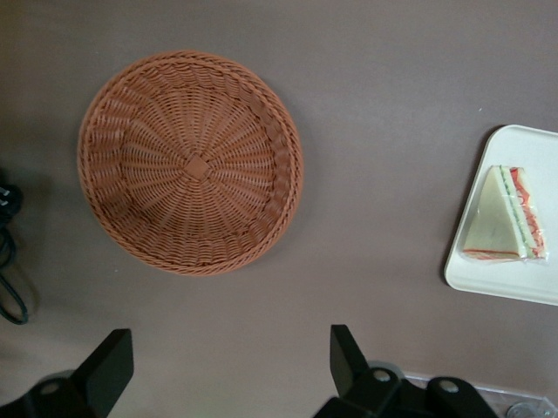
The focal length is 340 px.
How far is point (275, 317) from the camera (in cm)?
57.1
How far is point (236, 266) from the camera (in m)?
0.48
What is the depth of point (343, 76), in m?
0.47
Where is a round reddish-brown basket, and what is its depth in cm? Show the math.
Position in the image: (190, 156)
Edges: (109, 81), (272, 244)
Span in pixels = sqrt((272 - 109)^2 + (244 - 81)^2) = 231 px
True span ≈ 29.1 cm
Distance from the camera = focal length * true span / span in pixels = 340 * 29.1 / 231 = 42.8 cm
